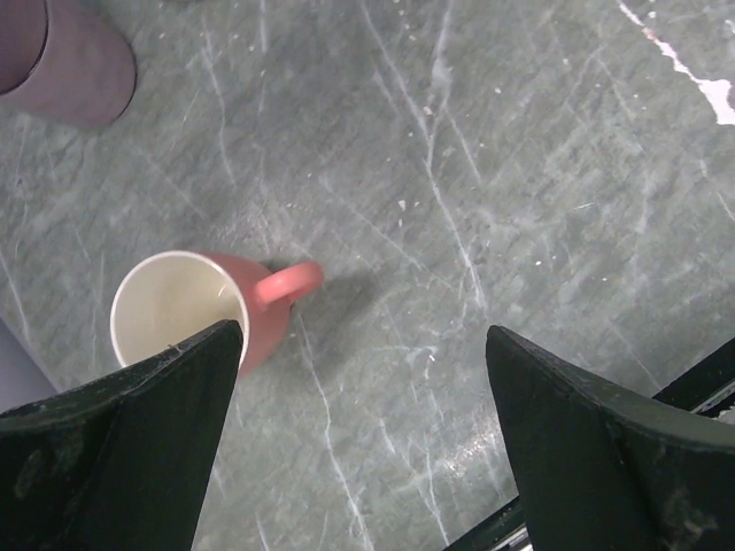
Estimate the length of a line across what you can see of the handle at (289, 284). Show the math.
Physical span ~ 3.8 cm
Opposite edges: (260, 300), (321, 269)
Span in the image = sqrt((321 - 260)**2 + (300 - 269)**2) = 68 px
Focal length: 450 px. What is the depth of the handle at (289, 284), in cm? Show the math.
Depth = focal length * physical span / span in the image = 450 * 3.8 / 68 = 25.1 cm
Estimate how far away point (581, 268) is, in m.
0.303
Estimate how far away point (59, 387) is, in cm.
37.2
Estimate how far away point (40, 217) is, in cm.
36.8
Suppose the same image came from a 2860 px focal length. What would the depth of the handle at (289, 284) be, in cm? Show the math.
Depth = focal length * physical span / span in the image = 2860 * 3.8 / 68 = 159.8 cm
